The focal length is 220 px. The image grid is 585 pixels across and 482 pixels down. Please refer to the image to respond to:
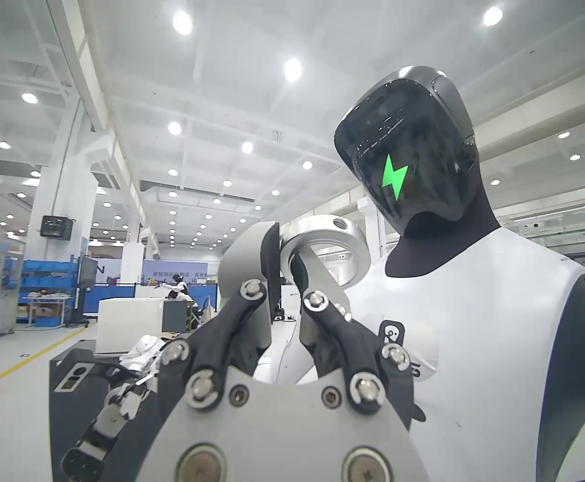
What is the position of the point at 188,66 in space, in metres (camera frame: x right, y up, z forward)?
(-1.831, 3.344, 3.935)

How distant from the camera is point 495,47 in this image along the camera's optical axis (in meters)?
2.942

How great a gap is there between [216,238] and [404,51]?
7.236m

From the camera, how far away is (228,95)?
445.9cm

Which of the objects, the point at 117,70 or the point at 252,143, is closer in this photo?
the point at 117,70

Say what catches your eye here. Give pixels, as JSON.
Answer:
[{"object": "large silver metal ring", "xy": [352, 247]}]

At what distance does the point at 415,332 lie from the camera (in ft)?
0.726

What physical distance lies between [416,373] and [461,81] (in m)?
5.427

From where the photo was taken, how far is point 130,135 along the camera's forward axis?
5.388 metres

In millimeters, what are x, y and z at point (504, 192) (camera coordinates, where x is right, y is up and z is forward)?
(5119, 1190, 4760)

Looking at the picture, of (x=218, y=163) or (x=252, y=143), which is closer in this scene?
(x=252, y=143)

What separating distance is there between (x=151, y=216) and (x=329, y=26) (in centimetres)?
746.4

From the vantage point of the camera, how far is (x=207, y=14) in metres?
3.175

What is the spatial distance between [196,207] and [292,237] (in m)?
8.526

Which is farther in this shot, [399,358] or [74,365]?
[74,365]

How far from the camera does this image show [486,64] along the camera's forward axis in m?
3.231

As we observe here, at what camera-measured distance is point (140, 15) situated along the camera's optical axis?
10.257ft

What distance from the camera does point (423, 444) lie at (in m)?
0.204
